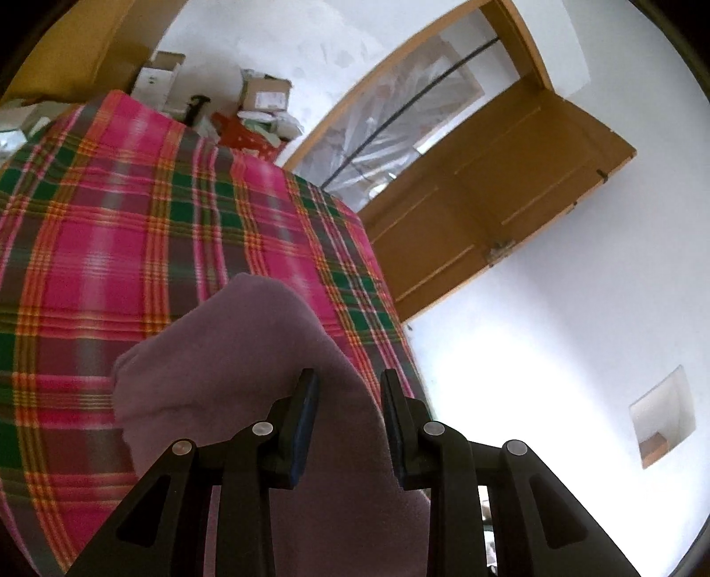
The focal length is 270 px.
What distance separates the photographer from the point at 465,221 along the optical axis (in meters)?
1.371

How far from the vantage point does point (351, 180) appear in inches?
73.56

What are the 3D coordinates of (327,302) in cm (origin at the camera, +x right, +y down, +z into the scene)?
(-4.0, -0.4, 41.0)

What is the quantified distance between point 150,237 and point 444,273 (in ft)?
4.499

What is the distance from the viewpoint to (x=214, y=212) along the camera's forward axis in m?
0.336

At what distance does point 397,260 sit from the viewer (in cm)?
168.3

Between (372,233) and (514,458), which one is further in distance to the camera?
(372,233)

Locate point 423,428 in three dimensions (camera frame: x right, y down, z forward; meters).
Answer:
(0.023, 0.041, 0.083)

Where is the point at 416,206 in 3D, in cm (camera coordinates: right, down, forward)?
(40.5, -64.1, 166.2)

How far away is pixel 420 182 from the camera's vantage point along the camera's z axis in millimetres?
1683

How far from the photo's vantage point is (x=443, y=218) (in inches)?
58.44

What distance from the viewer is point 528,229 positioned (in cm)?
109.3

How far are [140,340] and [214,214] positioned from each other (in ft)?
0.702

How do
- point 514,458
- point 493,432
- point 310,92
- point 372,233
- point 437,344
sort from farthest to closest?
point 372,233
point 437,344
point 493,432
point 310,92
point 514,458

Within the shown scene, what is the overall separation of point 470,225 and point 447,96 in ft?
3.176

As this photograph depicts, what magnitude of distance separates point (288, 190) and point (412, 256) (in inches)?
47.29

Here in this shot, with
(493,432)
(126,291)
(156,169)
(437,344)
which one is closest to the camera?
(126,291)

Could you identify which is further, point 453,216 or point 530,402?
point 453,216

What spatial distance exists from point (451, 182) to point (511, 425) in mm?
1466

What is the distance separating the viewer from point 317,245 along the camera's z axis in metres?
0.476

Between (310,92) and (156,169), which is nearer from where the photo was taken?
(156,169)

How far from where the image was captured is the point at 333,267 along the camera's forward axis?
18.61 inches

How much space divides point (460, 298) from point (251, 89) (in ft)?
5.081
